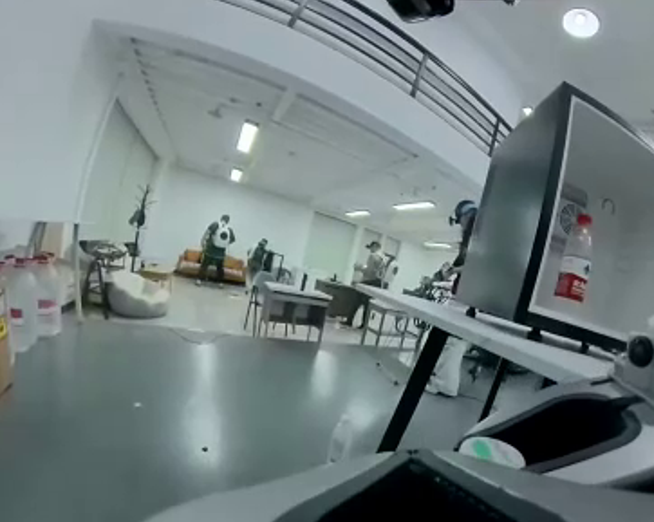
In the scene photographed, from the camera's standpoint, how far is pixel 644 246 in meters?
0.386

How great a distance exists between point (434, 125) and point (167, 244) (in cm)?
614.9

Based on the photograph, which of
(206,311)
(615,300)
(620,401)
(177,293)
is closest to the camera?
(620,401)

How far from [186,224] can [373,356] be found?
5736 millimetres

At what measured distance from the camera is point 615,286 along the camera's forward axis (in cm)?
45.6

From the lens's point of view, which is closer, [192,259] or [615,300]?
[615,300]

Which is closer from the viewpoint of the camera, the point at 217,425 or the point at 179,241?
the point at 217,425

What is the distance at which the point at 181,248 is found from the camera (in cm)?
655.5

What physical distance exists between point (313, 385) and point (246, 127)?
3.322 meters

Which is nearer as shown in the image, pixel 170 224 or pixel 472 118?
pixel 472 118

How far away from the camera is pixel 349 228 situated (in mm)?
6356

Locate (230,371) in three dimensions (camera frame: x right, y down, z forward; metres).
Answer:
(-0.680, 0.709, 1.774)

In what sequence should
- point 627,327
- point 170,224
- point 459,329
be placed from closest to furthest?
point 459,329
point 627,327
point 170,224

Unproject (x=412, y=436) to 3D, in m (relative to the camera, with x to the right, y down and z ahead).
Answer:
(0.442, 0.993, 1.276)

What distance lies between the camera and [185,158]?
640.6cm

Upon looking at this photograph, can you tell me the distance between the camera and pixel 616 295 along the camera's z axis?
44.4 centimetres

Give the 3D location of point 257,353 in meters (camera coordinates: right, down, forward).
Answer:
(-0.598, 0.737, 2.220)

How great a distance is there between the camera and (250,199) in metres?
6.891

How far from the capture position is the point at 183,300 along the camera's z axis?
461.9 cm

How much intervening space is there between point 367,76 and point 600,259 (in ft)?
9.637

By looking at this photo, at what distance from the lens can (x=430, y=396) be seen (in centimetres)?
186.9

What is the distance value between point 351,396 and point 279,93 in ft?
11.152
